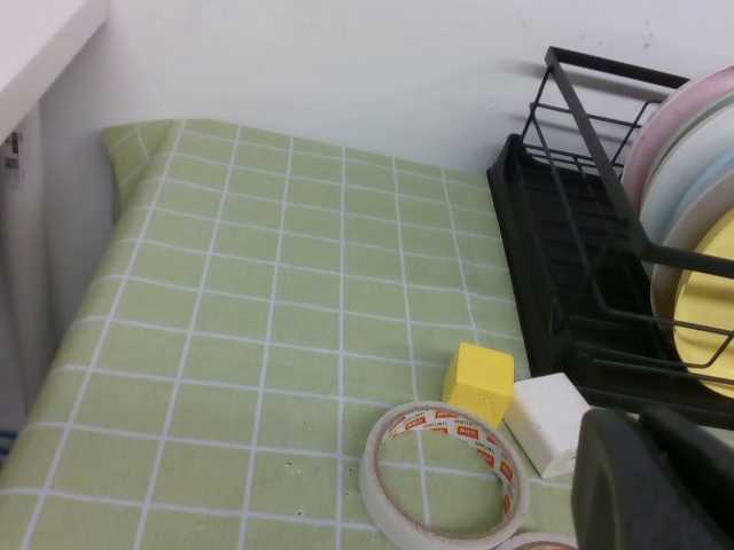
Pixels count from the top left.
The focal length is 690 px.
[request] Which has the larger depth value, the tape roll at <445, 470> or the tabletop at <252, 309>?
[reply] tabletop
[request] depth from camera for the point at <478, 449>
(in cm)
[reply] 41.8
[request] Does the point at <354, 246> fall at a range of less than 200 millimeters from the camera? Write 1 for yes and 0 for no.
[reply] 0
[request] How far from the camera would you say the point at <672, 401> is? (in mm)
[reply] 485
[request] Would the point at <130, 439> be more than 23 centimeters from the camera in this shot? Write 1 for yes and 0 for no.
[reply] 1
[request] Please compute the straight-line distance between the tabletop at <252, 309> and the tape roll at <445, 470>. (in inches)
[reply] 6.5
